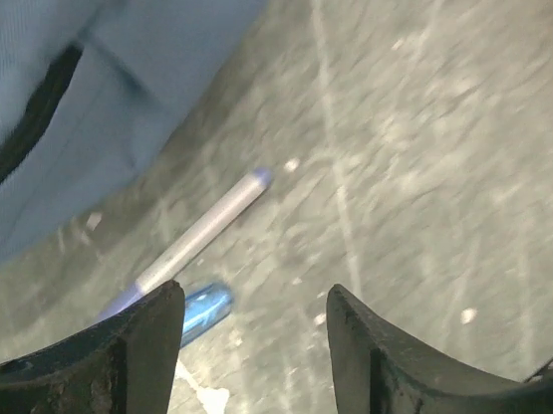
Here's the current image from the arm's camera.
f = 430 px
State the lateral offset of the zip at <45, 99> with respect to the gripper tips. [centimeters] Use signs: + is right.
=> -7.5
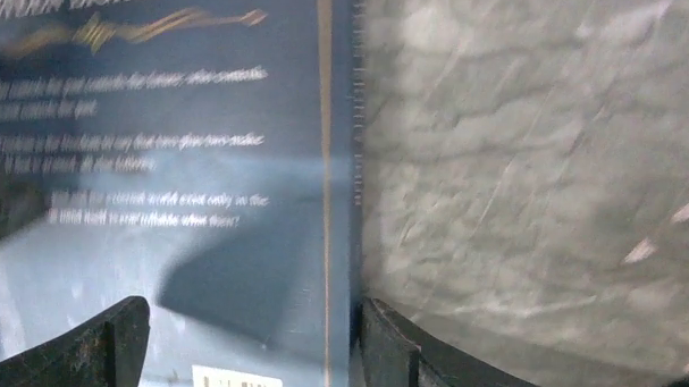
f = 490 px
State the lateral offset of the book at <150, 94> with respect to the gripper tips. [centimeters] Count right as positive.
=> -2.9
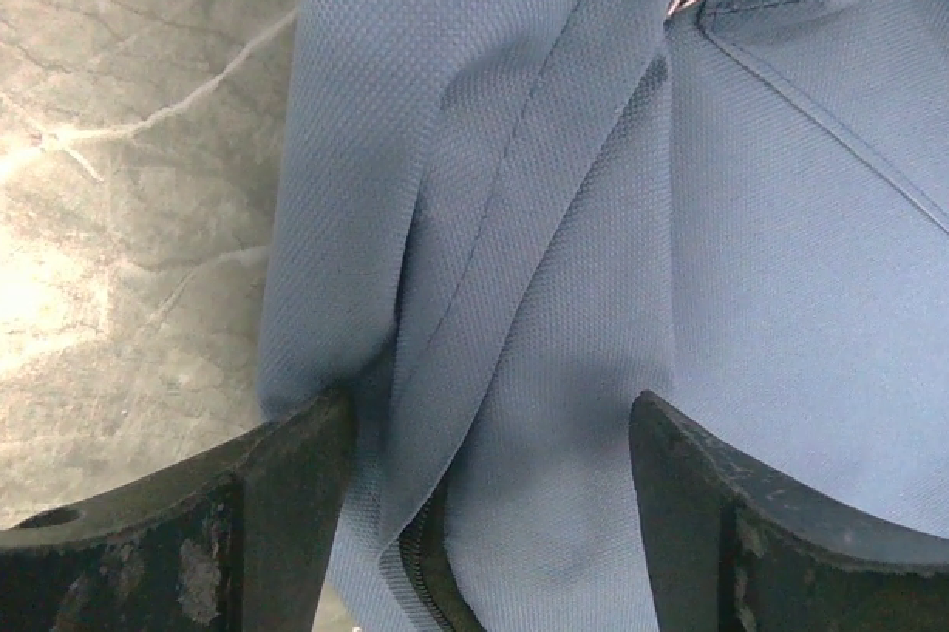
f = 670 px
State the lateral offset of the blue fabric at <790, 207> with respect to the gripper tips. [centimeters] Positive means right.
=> 7.5
